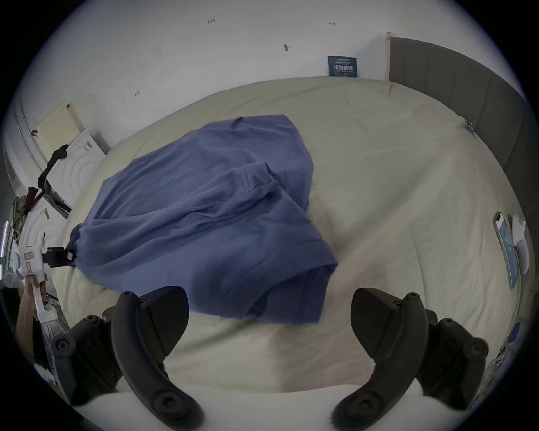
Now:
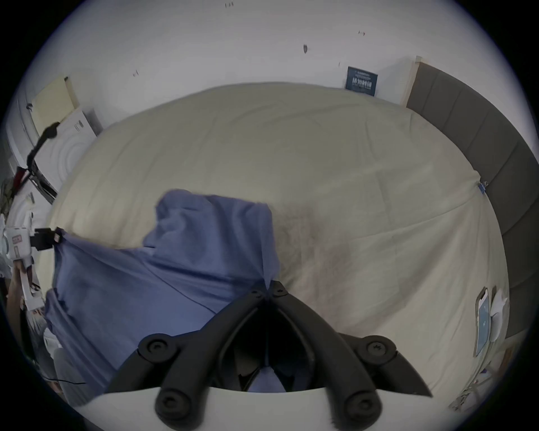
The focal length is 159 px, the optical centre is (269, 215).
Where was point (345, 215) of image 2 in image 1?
[331, 144]
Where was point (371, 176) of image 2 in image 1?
[351, 121]
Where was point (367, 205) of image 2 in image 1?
[349, 137]
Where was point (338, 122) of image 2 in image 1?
[320, 96]
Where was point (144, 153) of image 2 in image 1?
[159, 146]
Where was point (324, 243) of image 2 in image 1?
[315, 161]
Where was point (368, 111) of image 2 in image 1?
[348, 86]
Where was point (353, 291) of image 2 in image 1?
[350, 191]
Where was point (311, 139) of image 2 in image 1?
[297, 108]
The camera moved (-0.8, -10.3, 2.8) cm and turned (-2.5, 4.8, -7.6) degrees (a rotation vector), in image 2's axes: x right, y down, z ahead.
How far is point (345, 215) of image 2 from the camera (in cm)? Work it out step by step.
Match in image 1: (331, 144)
Lens distortion: too large to triangulate
Depth ~ 18.6 cm
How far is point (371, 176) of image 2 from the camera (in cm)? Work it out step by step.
Match in image 1: (351, 121)
Lens distortion: too large to triangulate
Depth ~ 21.6 cm
